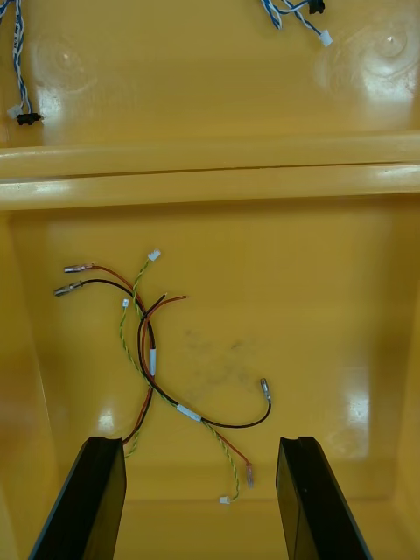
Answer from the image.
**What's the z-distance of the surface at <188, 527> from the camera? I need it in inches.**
approx. 12 inches

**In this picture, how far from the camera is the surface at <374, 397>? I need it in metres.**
approx. 0.28 metres

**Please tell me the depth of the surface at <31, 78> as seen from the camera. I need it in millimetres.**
approx. 224 millimetres

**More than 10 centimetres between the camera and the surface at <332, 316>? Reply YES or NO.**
YES

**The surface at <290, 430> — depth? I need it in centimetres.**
approx. 29 centimetres

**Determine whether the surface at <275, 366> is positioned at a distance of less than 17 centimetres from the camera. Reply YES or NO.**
NO

